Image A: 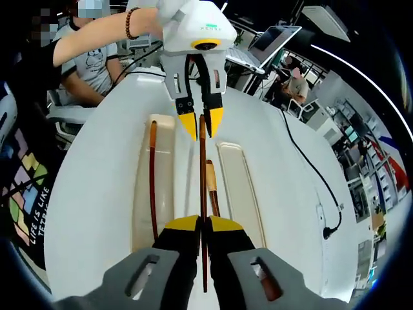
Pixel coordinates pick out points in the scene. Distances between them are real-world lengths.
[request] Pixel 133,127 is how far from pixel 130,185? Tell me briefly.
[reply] Straight line: 11 cm.
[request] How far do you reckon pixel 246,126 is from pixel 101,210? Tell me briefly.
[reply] Roughly 35 cm in a straight line.
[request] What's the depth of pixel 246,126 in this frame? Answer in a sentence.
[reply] It's about 34 cm away.
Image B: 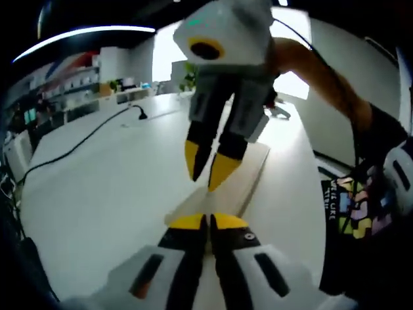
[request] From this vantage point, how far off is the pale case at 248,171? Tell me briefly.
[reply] Approximately 24 cm.
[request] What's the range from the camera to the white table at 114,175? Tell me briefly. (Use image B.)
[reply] Looks like 21 cm.
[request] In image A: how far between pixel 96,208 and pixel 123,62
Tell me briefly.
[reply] Looks like 93 cm.
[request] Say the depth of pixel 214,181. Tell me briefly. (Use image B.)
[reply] Maybe 14 cm.
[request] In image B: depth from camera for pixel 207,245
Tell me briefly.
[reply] Approximately 12 cm.
